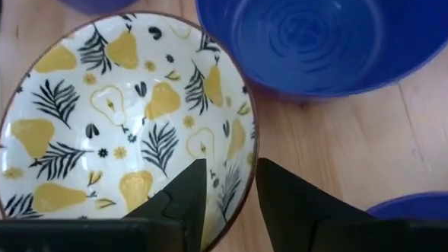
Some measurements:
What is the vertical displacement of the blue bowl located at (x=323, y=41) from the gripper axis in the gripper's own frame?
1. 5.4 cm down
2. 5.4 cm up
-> 2
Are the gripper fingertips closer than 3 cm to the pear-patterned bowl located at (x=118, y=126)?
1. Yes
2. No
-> 2
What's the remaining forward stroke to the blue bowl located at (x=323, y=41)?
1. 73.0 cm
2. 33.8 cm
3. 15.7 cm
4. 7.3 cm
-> 4
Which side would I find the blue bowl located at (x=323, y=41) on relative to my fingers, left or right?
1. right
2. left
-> 1
